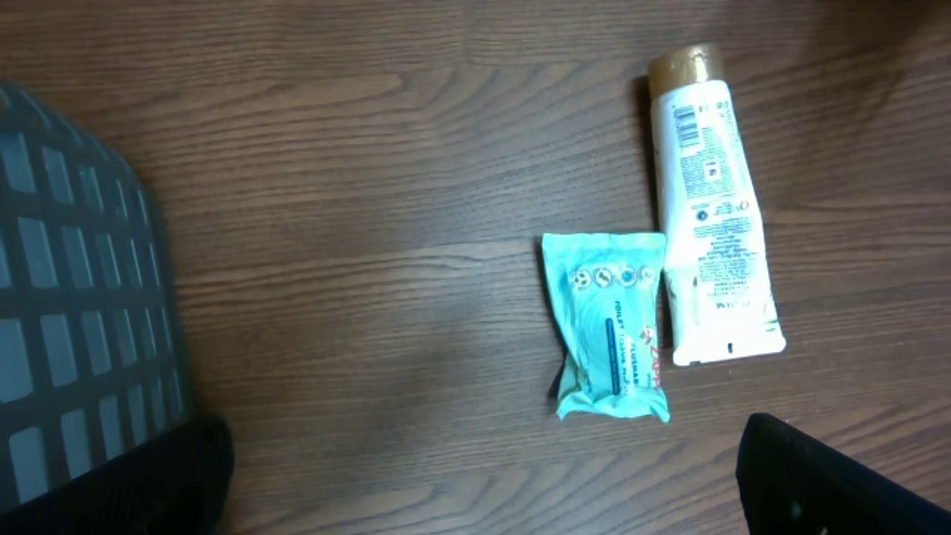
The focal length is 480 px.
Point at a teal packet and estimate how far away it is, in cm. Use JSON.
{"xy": [602, 266], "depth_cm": 32.4}
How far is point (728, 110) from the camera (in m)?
0.314
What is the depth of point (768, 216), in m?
0.364
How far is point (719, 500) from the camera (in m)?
0.355
